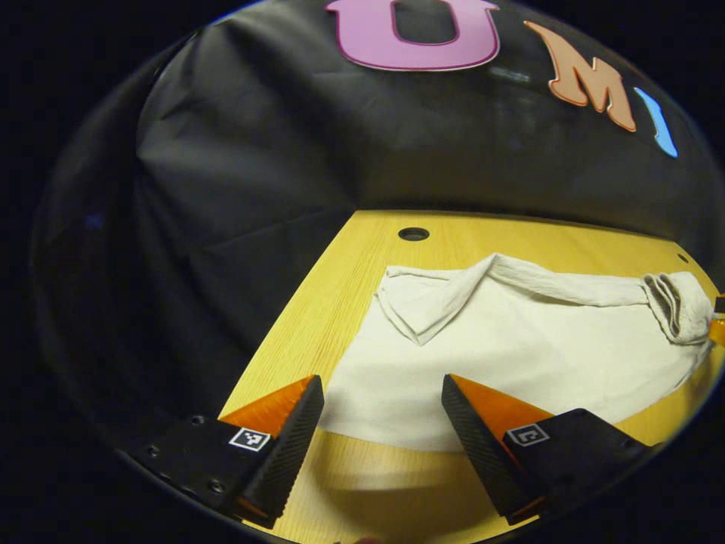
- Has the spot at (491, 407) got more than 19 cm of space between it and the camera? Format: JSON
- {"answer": false}
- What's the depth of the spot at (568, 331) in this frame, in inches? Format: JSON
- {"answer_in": 6.9}
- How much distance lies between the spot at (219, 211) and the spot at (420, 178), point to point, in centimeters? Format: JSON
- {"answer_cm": 41.8}
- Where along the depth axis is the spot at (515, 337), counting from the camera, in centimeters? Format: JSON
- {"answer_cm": 18.7}
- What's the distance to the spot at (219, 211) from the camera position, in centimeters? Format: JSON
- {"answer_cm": 43.3}
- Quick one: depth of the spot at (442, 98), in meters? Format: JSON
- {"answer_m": 0.290}
